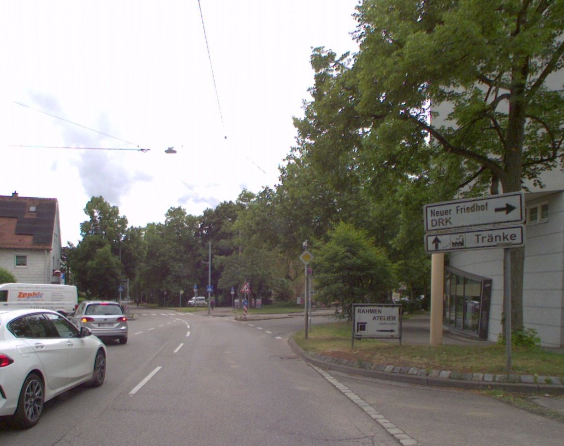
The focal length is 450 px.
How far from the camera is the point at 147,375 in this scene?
8.58 m

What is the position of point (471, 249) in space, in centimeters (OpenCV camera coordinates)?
(314, 49, 802)

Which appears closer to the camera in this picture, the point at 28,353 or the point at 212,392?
the point at 28,353

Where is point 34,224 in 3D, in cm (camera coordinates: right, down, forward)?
(-2493, 7, 4276)

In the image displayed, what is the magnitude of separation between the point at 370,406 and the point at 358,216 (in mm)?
18930

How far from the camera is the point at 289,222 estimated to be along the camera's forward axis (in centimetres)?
2835

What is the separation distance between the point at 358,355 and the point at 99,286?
142 feet

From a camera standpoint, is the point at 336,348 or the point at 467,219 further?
the point at 336,348

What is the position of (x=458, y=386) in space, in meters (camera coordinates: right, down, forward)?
(2.83, 2.65, 7.32)

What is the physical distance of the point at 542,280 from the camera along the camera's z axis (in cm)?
1604

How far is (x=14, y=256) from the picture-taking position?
132 ft

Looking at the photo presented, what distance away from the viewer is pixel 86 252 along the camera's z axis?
47.1m

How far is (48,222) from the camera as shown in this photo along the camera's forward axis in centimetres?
4359

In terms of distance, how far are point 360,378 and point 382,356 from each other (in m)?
1.46

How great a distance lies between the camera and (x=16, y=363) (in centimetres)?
462

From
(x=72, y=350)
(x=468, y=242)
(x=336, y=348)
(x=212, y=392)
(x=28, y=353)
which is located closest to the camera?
(x=28, y=353)

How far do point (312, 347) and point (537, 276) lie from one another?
8.78 metres

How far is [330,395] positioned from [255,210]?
67.9 ft

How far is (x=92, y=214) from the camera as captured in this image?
49.2m

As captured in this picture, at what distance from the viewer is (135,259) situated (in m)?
49.2

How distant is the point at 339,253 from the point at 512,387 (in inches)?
313

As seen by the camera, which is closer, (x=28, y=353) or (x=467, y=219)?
(x=28, y=353)

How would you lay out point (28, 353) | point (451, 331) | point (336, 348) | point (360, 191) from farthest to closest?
point (451, 331) > point (360, 191) > point (336, 348) > point (28, 353)
